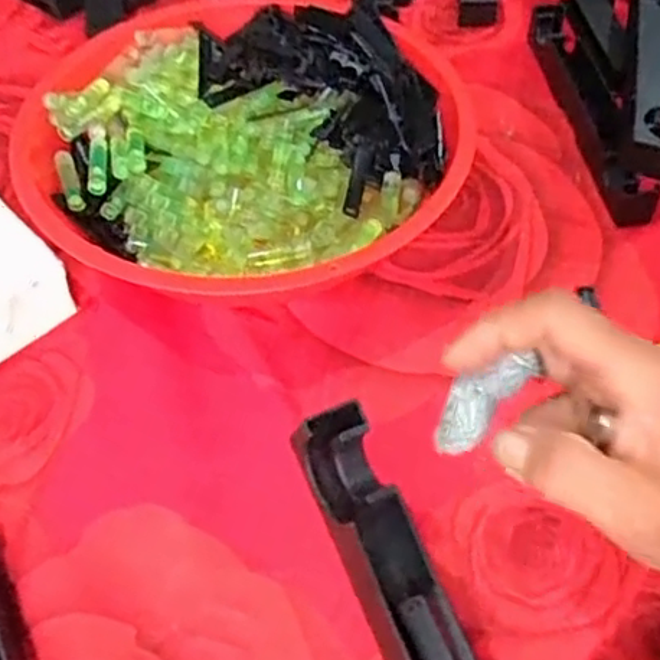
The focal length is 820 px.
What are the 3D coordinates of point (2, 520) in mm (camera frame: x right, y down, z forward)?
(-156, 91, 393)

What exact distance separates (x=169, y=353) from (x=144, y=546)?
0.341 ft

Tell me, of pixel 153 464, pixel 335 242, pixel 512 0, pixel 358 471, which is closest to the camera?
pixel 358 471

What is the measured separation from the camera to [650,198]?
1.631 ft

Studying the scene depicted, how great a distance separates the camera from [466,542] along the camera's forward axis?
0.38 metres

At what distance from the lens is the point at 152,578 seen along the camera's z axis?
0.37 meters

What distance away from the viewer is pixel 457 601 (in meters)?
0.37

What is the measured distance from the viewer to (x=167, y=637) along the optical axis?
0.36 metres

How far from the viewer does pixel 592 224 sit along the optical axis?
0.51 m

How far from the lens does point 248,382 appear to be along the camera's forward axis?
0.43 m

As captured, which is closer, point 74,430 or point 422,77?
point 74,430

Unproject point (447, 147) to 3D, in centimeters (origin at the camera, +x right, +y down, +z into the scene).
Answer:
(6.6, -10.2, 45.5)

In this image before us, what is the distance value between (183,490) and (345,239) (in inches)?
6.54

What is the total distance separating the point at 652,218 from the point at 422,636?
0.32 meters

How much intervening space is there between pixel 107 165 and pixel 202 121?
72 mm

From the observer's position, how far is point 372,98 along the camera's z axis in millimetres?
481

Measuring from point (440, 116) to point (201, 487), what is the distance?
24.7 cm

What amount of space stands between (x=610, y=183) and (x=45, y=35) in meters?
0.45

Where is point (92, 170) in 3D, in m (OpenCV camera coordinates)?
(-0.131, -0.088, 0.456)

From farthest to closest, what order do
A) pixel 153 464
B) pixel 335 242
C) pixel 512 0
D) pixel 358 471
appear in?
1. pixel 512 0
2. pixel 335 242
3. pixel 153 464
4. pixel 358 471

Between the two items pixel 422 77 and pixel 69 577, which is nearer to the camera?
pixel 69 577

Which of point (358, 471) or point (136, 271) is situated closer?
point (358, 471)

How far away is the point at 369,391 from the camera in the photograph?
0.43m
